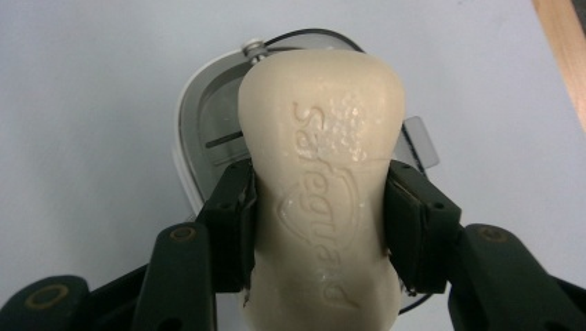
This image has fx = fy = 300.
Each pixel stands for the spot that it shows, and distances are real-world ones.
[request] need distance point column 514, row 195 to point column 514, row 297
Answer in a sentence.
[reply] The real-world distance between point column 514, row 195 and point column 514, row 297 is approximately 18.4 cm.
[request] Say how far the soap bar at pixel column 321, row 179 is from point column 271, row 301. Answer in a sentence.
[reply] The 3D distance between the soap bar at pixel column 321, row 179 and point column 271, row 301 comes to 3.7 cm.
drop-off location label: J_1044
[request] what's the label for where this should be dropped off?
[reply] J_1044
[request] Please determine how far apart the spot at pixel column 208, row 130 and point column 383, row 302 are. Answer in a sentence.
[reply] The distance from the spot at pixel column 208, row 130 to point column 383, row 302 is 7.3 cm.
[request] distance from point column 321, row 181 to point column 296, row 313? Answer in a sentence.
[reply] The Euclidean distance from point column 321, row 181 to point column 296, row 313 measures 3.7 cm.
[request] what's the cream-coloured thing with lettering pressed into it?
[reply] it looks like a bar of soap.
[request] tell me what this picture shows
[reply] a black gripper is holding a cream bar of soap above a grey, partly see-through object on a pale surface.
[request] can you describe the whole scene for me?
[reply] a cream bar of soap with lettering on it is held between two black gripper fingers. behind it is a rounded grey object with see-through parts, resting on a plain pale surface. a strip of brownish orange shows in the top right corner.
